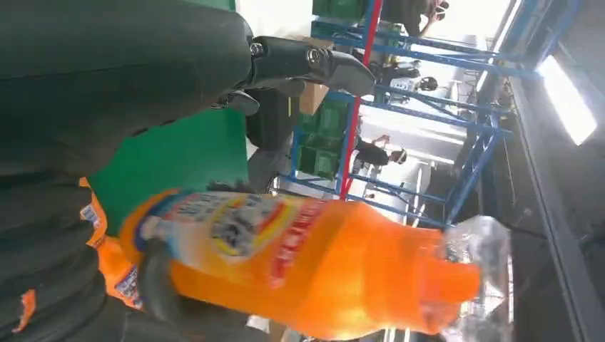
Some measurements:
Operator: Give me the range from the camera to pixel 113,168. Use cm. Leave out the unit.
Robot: 51.2
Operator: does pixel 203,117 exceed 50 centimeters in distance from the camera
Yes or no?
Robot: Yes
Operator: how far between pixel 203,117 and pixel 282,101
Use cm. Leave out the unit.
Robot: 26.9
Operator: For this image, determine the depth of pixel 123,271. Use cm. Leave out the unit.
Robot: 50.9
